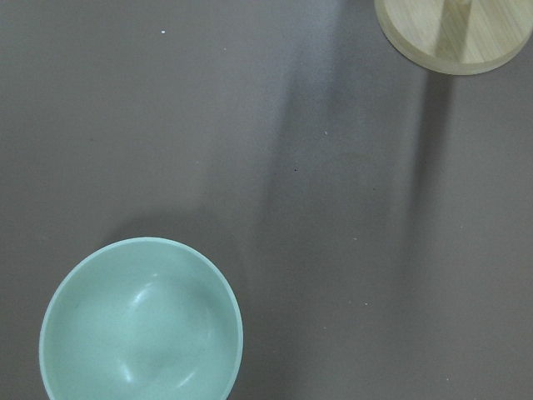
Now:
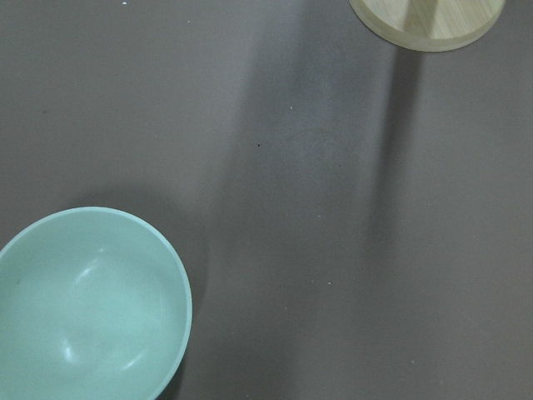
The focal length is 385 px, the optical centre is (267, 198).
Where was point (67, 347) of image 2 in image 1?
[122, 365]
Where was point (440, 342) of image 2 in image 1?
[474, 360]
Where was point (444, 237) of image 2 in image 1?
[477, 259]
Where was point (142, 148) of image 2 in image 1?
[185, 174]
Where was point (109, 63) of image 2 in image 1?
[151, 92]
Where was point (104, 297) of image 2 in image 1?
[154, 318]
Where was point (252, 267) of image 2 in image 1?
[292, 288]
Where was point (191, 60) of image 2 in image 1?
[229, 87]
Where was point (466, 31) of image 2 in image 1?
[497, 54]
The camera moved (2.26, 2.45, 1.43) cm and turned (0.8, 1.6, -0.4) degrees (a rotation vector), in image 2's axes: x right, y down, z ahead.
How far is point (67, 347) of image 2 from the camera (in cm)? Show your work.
Same point in image 1: (122, 365)
Lens distortion: small
Without the rotation = (122, 365) rotated by (-0.8, -1.6, 0.4) degrees = (107, 372)
Disparity in x = 107 − 67 = 40 px
Pixels from centre = 107 − 267 = -160 px
Depth = (focal length × move right − pixels from centre × move ahead) ÷ disparity = (385 × 2.26 − (-160) × 1.43) ÷ 40 = (870.1 − (-228.8)) ÷ 40 = 1098.9 ÷ 40 = 27.5 cm
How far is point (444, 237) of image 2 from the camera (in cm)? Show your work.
Same point in image 1: (477, 259)
Lens distortion: small
Without the rotation = (477, 259) rotated by (-0.8, -1.6, 0.4) degrees = (463, 265)
Disparity in y = 265 − 237 = 28 px
Pixels from centre = 265 − 198 = 67 px
Depth = (focal length × move down − pixels from centre × move ahead) ÷ disparity = (385 × 2.45 − 67 × 1.43) ÷ 28 = (943.25 − 95.81) ÷ 28 = 847.44 ÷ 28 = 30.3 cm
